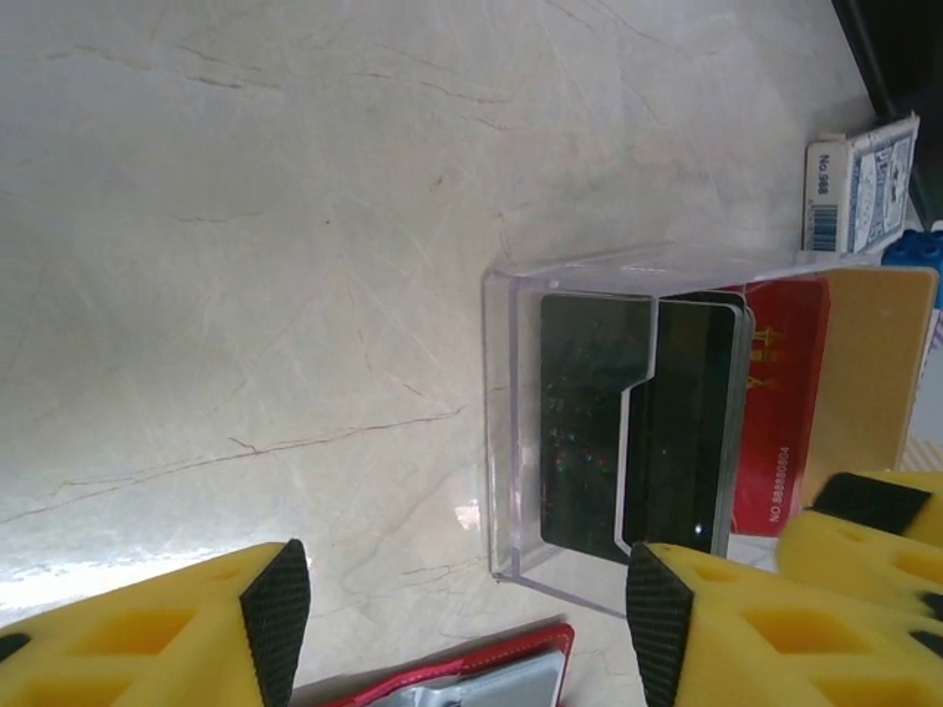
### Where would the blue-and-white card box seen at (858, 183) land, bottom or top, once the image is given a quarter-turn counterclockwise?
top

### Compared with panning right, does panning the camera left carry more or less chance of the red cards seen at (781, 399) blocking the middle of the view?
less

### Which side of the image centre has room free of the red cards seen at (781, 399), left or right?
left

